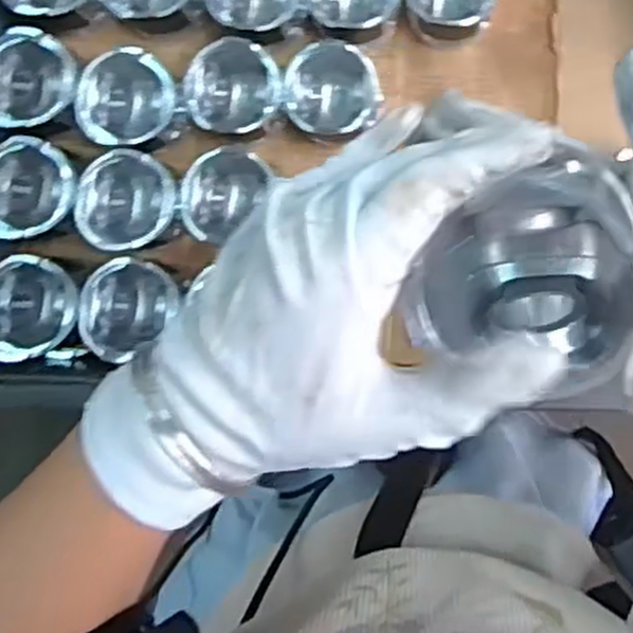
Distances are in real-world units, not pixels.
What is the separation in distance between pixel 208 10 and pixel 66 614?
545 mm

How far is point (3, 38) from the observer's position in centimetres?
72.9

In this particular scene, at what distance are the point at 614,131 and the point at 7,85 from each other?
0.565m

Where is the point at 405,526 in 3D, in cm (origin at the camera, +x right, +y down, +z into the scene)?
(5.2, 11.0, 45.6)

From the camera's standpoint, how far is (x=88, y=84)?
72.9 centimetres

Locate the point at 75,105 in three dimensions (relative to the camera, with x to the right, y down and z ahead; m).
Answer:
(-0.203, -0.187, 0.726)

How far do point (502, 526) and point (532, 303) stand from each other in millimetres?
205

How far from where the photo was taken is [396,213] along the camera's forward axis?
0.241 m

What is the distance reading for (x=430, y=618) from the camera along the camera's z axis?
14.46 inches

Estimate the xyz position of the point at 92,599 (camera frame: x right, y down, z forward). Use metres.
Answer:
(-0.072, 0.094, 0.323)

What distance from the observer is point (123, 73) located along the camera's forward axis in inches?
29.60

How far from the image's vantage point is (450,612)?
0.371 meters

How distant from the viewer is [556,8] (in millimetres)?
734

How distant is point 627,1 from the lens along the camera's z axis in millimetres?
730

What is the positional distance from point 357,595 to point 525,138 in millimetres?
235

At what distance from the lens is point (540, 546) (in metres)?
0.450
